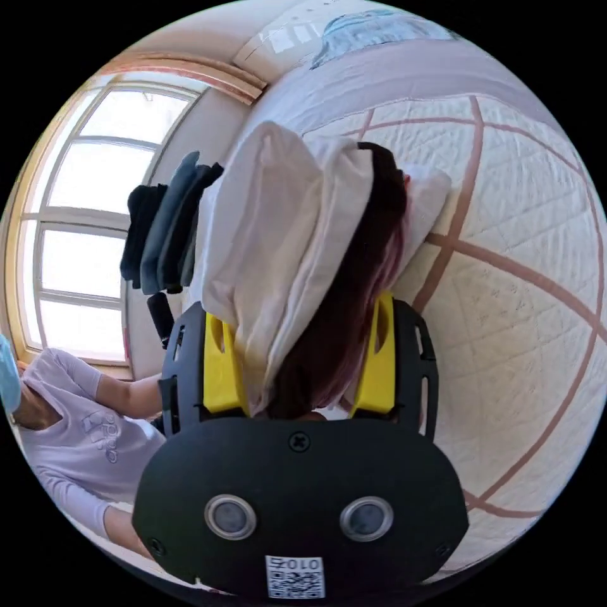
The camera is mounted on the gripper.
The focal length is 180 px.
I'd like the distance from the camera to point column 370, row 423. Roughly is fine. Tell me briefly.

Looking through the camera, point column 370, row 423 is about 0.05 m away.

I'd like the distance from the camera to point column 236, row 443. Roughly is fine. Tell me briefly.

Looking through the camera, point column 236, row 443 is about 0.04 m away.

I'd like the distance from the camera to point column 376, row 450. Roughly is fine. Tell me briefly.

Looking through the camera, point column 376, row 450 is about 0.04 m away.

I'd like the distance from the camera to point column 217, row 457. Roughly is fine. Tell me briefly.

Looking through the camera, point column 217, row 457 is about 0.04 m away.

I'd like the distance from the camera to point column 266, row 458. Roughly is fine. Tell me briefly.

Looking through the camera, point column 266, row 458 is about 0.04 m away.

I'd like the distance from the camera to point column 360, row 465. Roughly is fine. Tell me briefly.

Looking through the camera, point column 360, row 465 is about 0.04 m away.

